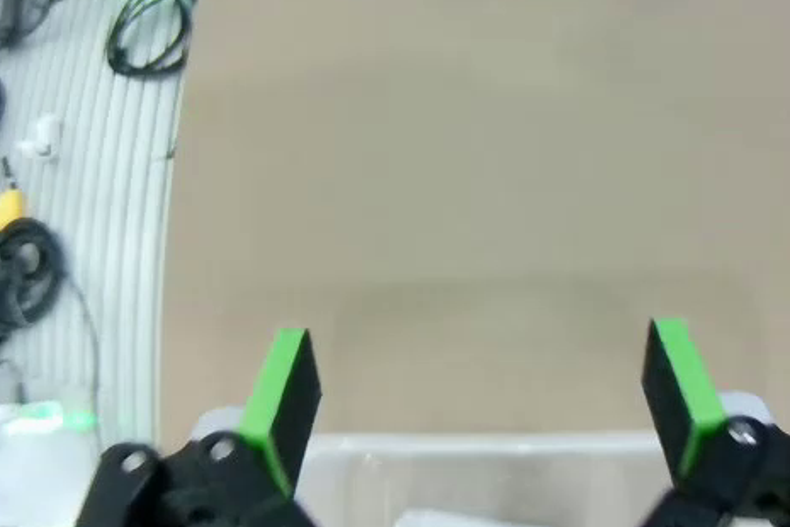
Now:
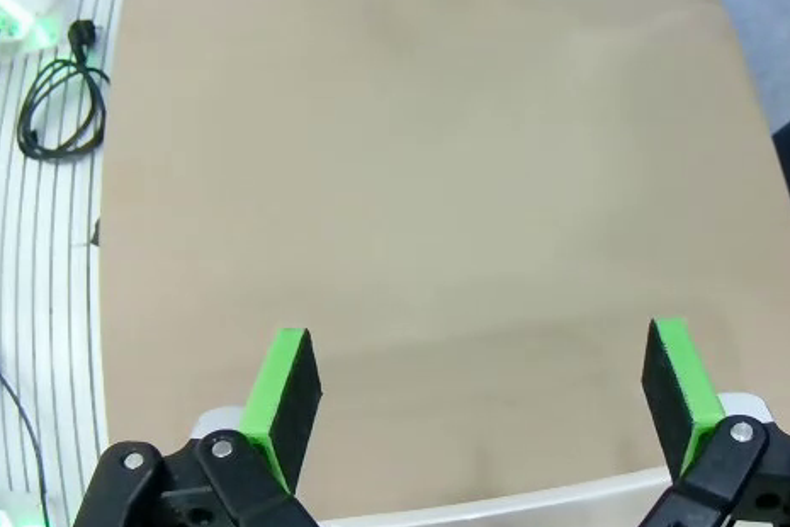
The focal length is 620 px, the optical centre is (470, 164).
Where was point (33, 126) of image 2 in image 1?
[123, 44]
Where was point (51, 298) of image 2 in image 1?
[127, 205]
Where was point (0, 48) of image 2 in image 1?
out of view
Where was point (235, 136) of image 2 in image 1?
[309, 66]
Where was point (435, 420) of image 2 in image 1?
[465, 353]
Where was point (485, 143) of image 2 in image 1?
[545, 92]
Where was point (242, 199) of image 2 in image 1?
[310, 126]
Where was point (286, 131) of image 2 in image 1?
[357, 65]
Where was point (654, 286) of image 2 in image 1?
[693, 251]
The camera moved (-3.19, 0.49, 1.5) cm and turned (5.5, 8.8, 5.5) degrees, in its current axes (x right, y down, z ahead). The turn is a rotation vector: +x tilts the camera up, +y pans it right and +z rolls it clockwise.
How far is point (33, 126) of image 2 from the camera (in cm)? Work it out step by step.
In image 1: (123, 44)
Lens distortion: too large to triangulate
Depth by eye ≈ 67.9 cm
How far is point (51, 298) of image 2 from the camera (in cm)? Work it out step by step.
In image 1: (127, 205)
Lens distortion: too large to triangulate
Depth by eye ≈ 60.0 cm
